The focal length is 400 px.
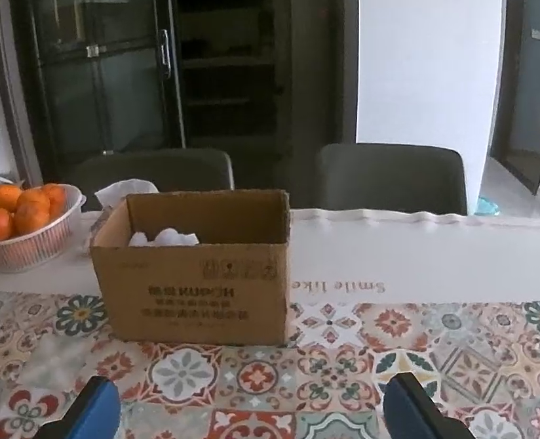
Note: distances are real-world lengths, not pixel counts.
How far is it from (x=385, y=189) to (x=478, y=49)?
100.1 cm

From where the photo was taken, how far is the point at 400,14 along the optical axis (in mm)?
1351

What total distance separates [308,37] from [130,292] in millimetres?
1508

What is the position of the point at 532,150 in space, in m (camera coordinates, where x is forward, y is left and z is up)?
(2.813, -2.166, 0.635)

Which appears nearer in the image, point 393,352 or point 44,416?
point 44,416

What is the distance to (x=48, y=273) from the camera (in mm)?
657

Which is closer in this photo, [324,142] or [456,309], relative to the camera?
[456,309]

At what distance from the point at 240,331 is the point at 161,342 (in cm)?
11.2

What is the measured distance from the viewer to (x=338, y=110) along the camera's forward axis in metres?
1.67

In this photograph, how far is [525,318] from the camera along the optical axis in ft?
1.73

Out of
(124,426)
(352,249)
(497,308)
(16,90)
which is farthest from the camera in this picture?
(16,90)

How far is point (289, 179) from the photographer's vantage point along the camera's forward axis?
1957mm

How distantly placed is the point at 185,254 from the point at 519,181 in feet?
11.16

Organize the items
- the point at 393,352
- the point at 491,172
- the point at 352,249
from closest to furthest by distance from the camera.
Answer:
the point at 393,352, the point at 352,249, the point at 491,172

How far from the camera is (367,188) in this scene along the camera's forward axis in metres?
0.88

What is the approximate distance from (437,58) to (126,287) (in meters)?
1.47

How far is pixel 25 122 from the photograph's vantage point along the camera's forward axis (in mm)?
1658

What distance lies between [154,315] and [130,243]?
0.13 meters

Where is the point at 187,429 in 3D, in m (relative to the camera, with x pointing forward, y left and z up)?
(0.390, 0.089, -0.226)

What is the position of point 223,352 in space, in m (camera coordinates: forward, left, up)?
(0.493, 0.058, -0.169)

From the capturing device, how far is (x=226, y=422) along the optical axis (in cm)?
39.8

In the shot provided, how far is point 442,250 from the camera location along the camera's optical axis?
697 mm

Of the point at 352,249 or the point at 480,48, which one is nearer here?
the point at 352,249
